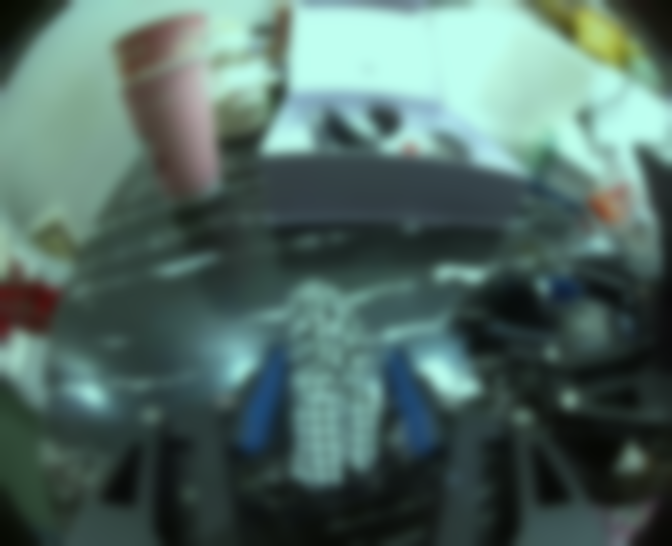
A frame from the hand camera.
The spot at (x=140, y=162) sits 11.6 inches from the camera.
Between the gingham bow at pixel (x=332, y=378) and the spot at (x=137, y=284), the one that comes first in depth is the gingham bow at pixel (x=332, y=378).
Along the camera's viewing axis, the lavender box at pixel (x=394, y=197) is 7.0 inches out.
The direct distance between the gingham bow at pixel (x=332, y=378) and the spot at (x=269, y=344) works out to 1.9 inches.
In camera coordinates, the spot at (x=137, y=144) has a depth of 16.3 inches.
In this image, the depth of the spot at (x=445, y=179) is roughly 6.5 inches.
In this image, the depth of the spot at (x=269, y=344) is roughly 5.2 inches.
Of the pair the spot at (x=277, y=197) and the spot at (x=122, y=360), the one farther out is the spot at (x=277, y=197).
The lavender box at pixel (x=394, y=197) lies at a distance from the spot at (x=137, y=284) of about 8.1 inches.
